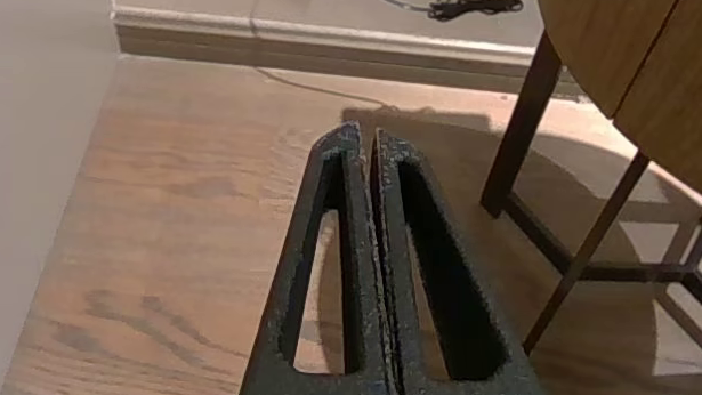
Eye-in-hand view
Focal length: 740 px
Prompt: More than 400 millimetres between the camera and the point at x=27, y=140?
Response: yes

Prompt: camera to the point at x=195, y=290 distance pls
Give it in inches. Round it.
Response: about 38 inches

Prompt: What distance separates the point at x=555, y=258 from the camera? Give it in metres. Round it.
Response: about 0.96 metres

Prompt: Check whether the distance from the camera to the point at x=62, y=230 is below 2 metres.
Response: yes

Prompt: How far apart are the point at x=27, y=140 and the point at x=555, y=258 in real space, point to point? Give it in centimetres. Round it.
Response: about 67 centimetres

